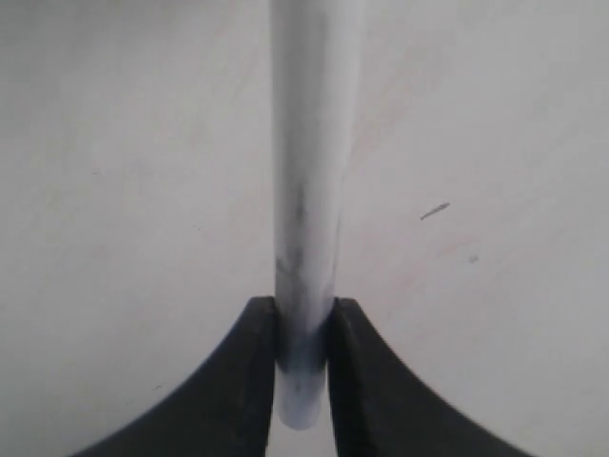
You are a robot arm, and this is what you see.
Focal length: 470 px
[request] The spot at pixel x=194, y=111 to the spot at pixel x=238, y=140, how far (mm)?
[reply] 21 mm.
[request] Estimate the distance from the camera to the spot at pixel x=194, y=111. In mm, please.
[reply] 191 mm.
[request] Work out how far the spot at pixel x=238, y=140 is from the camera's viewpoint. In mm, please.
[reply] 196 mm.
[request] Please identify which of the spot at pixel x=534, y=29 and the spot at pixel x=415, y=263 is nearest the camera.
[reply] The spot at pixel x=534, y=29.
